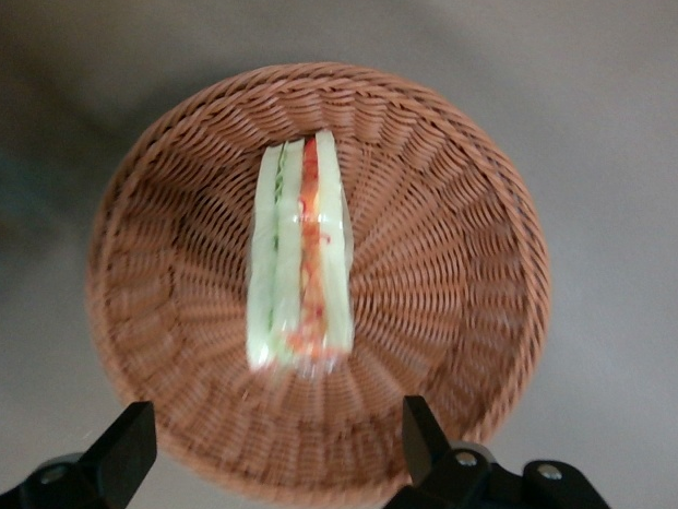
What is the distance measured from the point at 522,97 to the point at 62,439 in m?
0.442

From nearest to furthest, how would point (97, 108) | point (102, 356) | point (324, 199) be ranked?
point (324, 199) → point (102, 356) → point (97, 108)

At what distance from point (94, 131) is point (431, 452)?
1.001 feet

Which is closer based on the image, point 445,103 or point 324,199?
point 324,199

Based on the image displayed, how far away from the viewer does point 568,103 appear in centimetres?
29.5

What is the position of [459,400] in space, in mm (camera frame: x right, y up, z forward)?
(86, -104, 300)

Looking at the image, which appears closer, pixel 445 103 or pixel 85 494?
pixel 85 494

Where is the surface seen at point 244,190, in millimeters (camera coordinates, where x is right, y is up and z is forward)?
(-65, 44, 290)

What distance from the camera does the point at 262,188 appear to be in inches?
9.50

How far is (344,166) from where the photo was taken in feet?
0.944

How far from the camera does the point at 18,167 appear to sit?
303 millimetres

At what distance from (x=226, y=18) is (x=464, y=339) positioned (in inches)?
11.03

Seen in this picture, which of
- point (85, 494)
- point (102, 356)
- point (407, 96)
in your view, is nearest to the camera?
point (85, 494)

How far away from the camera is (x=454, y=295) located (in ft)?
1.017

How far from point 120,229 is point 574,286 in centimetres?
32.2

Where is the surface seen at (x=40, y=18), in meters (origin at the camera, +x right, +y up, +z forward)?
(-0.199, 0.158, 0.285)

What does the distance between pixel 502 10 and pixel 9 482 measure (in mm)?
524

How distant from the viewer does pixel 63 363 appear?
1.086ft

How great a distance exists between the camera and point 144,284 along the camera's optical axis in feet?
0.941

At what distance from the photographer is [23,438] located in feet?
1.125

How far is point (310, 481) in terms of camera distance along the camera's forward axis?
11.66 inches

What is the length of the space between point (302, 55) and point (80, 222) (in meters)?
0.201

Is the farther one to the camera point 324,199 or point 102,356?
point 102,356
